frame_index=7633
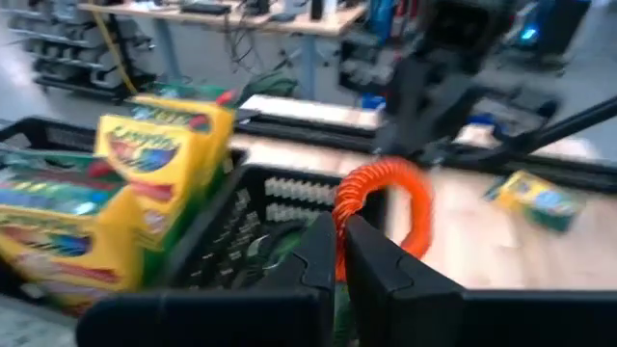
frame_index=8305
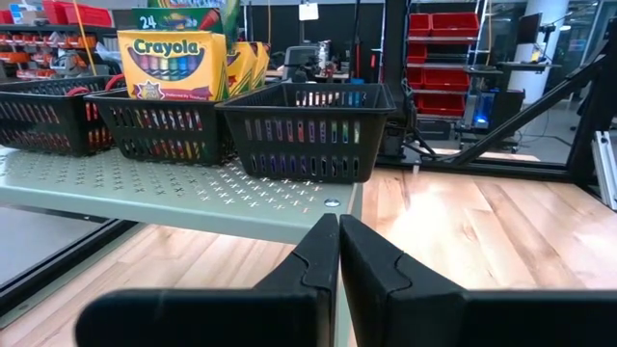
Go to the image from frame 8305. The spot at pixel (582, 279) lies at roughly 14 in from the camera.
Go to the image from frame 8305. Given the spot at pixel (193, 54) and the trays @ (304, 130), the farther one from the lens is the spot at pixel (193, 54).
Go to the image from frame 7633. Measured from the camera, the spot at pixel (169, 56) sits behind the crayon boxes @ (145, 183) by 89 in.
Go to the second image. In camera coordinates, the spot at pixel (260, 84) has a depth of 13 in.
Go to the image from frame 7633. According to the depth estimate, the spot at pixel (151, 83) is 113 in from the camera.
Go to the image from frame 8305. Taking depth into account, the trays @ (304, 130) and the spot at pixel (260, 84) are 7 in apart.
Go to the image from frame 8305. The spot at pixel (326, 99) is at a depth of 13 in.
